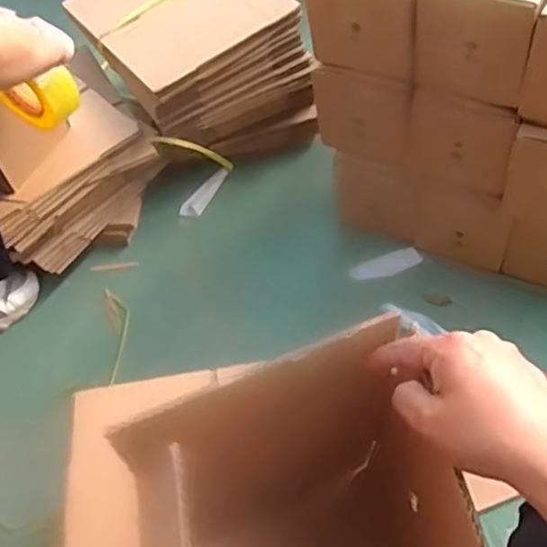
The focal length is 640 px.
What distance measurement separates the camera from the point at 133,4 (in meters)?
1.211

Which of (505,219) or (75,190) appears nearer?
(505,219)

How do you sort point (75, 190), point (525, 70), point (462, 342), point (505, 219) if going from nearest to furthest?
point (462, 342), point (525, 70), point (505, 219), point (75, 190)

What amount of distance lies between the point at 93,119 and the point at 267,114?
32.2 cm

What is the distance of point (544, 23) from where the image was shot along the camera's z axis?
2.494 feet

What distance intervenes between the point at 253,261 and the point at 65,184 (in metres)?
0.347

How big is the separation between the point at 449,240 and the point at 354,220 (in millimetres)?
177

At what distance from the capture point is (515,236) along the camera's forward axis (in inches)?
40.30

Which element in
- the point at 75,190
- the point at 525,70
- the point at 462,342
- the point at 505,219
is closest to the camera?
the point at 462,342

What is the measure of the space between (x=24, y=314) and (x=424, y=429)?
941 mm

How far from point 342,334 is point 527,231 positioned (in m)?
0.700

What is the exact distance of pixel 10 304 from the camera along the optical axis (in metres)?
1.143

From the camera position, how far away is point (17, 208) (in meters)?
1.047

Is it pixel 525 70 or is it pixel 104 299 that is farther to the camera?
pixel 104 299

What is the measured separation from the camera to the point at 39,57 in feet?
2.213

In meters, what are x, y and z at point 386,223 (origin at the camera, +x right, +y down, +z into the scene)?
(0.203, -0.089, 1.135)

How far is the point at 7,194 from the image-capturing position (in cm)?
105.0

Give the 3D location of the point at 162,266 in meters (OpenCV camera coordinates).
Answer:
(-0.198, -0.014, 1.192)

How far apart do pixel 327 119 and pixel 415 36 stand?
23.2 cm

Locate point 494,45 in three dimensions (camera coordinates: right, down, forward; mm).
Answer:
(293, -303, 814)

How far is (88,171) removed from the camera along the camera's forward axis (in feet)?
3.670

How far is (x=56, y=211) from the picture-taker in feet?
3.612

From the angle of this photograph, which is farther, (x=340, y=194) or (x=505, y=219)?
(x=340, y=194)
